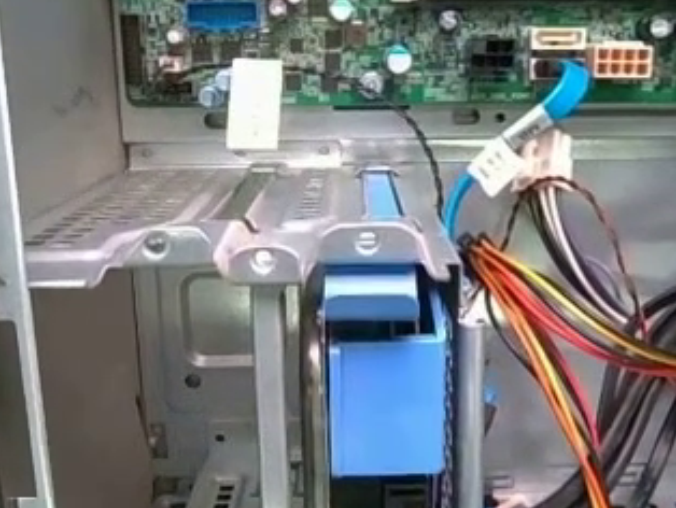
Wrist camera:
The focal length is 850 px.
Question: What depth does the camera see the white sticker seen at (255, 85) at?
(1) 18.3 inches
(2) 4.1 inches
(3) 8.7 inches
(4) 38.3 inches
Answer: (3) 8.7 inches

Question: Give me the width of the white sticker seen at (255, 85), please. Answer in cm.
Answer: 1.4 centimetres

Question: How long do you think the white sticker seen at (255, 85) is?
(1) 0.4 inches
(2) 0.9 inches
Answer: (2) 0.9 inches

